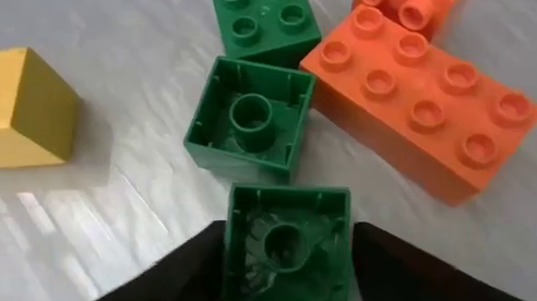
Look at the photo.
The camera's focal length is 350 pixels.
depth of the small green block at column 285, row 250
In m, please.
0.097 metres
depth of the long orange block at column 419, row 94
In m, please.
0.100 metres
